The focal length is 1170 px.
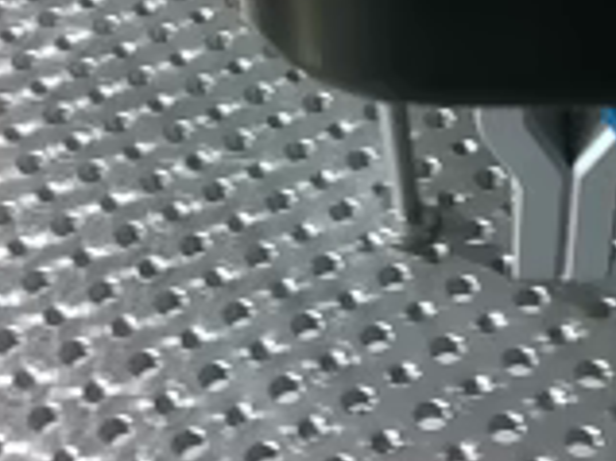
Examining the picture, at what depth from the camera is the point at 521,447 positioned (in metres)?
0.300

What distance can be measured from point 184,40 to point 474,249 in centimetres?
13.1

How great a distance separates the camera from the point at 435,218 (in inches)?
13.58

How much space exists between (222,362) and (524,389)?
0.272 feet

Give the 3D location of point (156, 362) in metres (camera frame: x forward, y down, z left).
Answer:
(0.335, 0.036, 0.041)

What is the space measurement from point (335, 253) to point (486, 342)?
0.175 feet

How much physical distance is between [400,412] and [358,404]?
0.013m

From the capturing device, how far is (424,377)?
31.6 cm

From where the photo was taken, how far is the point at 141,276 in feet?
1.145

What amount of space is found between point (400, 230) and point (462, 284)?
0.024 m

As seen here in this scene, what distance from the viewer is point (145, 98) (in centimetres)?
38.9

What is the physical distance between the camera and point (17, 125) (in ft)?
1.281

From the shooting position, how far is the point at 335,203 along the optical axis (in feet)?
1.162

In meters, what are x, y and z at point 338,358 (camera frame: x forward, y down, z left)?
(0.325, 0.035, -0.009)

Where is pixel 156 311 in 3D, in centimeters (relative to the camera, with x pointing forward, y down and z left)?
(34.2, 2.3, 4.2)

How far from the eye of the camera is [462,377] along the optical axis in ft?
1.030

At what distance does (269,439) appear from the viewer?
0.313 meters
